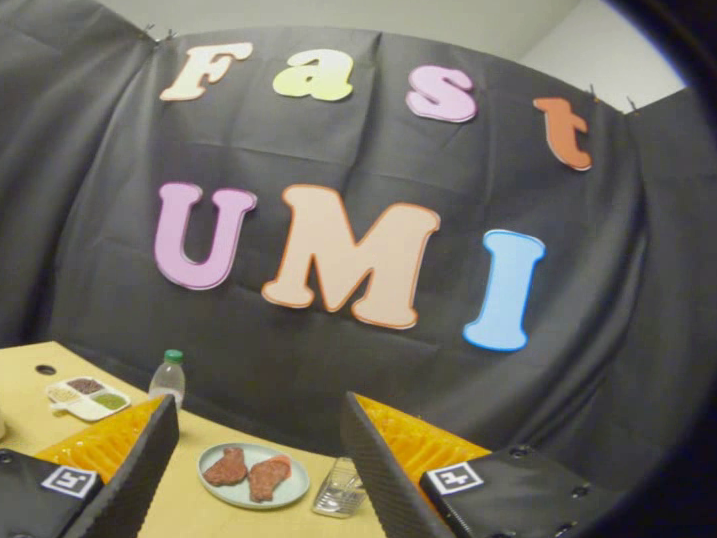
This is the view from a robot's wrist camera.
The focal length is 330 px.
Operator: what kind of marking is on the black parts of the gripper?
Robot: each one has a square black and white marker tag on it.
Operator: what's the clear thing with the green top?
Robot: a plastic bottle
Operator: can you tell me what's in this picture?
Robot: a two-fingered gripper with orange insides is in front of a yellowish table holding a plate of what looks like meat, a divided dish and a bottle, with colorful letters spelling "fast umi" on a black curtain behind.
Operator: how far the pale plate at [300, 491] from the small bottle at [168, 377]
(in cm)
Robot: 32.9
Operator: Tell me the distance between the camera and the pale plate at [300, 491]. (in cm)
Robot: 43.4
